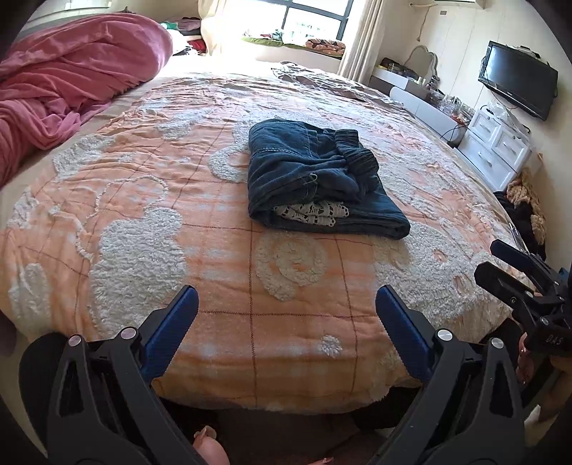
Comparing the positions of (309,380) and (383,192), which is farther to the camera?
(383,192)

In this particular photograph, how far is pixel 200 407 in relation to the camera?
0.399 ft

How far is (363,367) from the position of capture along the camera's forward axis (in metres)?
0.145

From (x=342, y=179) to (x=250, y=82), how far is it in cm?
68.5

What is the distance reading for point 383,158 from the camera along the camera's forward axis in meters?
0.392

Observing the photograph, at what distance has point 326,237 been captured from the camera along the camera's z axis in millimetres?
207

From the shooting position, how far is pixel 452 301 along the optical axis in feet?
0.602

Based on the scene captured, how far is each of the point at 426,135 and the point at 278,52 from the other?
2409 mm

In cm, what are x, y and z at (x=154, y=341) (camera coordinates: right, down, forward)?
(-4.8, 4.2, 6.3)

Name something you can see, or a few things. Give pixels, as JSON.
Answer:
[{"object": "white dresser", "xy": [497, 146]}, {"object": "bunched pink duvet", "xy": [71, 79]}]

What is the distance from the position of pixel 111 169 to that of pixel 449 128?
193.3 centimetres

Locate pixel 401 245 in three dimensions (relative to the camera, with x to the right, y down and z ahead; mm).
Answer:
(131, 19, 225)

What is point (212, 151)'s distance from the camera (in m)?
0.291

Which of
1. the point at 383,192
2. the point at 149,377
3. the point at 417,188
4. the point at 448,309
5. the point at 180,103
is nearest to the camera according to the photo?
the point at 149,377

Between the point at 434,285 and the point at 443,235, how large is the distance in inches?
4.22

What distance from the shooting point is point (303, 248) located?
0.193m

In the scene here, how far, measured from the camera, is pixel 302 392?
0.133 metres

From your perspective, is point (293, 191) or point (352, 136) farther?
point (352, 136)
